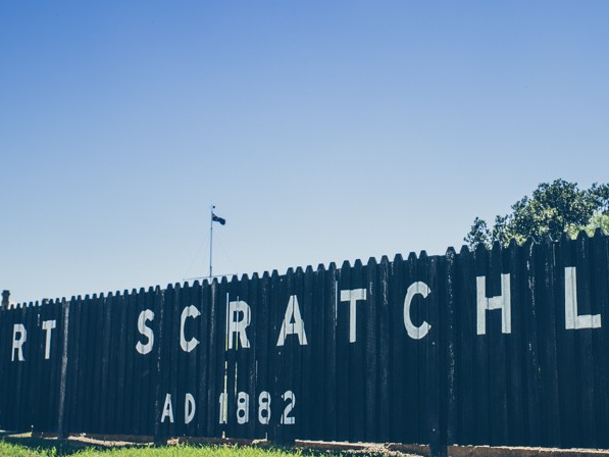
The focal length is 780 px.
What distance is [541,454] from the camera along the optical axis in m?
7.72

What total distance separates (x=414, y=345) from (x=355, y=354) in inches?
34.5

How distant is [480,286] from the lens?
27.1 feet

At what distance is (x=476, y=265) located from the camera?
27.5ft

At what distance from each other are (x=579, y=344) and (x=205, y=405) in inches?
215

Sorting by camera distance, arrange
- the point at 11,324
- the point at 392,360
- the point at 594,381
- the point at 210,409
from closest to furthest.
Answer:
the point at 594,381 < the point at 392,360 < the point at 210,409 < the point at 11,324

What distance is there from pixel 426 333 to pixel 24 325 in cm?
801

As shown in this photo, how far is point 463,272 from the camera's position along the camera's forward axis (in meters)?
8.47

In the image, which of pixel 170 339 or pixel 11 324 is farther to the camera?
pixel 11 324

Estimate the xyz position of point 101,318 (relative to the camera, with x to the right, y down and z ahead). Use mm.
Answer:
(-3179, 1433, 12586)

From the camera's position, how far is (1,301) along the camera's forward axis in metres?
56.5

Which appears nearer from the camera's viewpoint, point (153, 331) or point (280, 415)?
point (280, 415)

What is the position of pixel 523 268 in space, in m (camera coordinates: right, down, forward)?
(2.30, 0.42, 7.99)

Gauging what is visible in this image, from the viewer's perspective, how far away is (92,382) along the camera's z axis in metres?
12.5

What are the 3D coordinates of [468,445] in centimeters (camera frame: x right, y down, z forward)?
(175, 232, 812)

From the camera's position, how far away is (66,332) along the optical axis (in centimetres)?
1300

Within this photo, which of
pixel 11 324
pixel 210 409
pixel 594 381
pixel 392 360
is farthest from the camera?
pixel 11 324

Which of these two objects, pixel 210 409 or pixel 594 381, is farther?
pixel 210 409

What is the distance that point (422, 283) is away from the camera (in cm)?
880

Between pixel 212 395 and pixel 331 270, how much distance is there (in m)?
2.54

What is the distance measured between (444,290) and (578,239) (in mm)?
1639

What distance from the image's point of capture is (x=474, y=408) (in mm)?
8088

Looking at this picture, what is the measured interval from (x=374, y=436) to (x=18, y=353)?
7.43m
